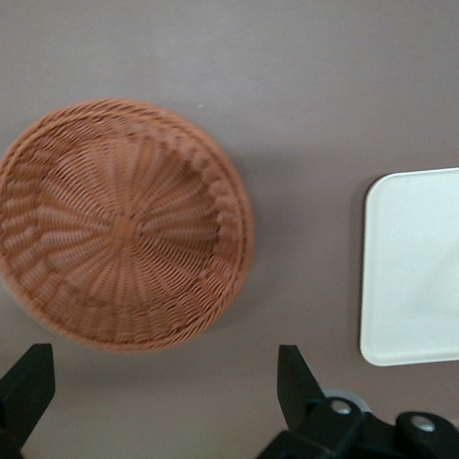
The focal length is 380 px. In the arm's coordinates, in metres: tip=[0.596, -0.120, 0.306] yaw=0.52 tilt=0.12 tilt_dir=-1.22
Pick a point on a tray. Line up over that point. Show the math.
Tray: at (421, 272)
Spot straight below the gripper: (190, 203)
Error right in the picture ~ 0.293 m
Error up in the picture ~ -0.098 m
Picture right, in the arm's axes = (cos(yaw), sin(yaw)) = (cos(0.52), sin(0.52)) = (0.868, 0.497)
Picture up, in the arm's axes = (-sin(yaw), cos(yaw)) = (-0.497, 0.868)
Move = error right * picture right + error up * picture up = 0.293 * (0.868, 0.497) + (-0.098) * (-0.497, 0.868) = (0.303, 0.061) m
New position = tip + move = (0.596, -0.120) + (0.303, 0.061) = (0.899, -0.059) m
Distance to move = sqrt(0.303**2 + 0.061**2) = 0.309 m
Lined up to begin with (within 0.02 m)? 0.309 >= 0.02, so no
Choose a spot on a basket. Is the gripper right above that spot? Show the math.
Basket: at (121, 223)
Spot straight below the gripper: (190, 203)
Error right in the picture ~ -0.082 m
Error up in the picture ~ -0.024 m
Picture right, in the arm's axes = (cos(yaw), sin(yaw)) = (cos(0.52), sin(0.52)) = (0.868, 0.497)
Picture up, in the arm's axes = (-sin(yaw), cos(yaw)) = (-0.497, 0.868)
Move = error right * picture right + error up * picture up = -0.082 * (0.868, 0.497) + (-0.024) * (-0.497, 0.868) = (-0.059, -0.062) m
New position = tip + move = (0.596, -0.120) + (-0.059, -0.062) = (0.537, -0.182) m
Distance to move = sqrt((-0.059)**2 + (-0.062)**2) = 0.086 m
Lined up (within 0.02 m)? 0.086 >= 0.02, so no
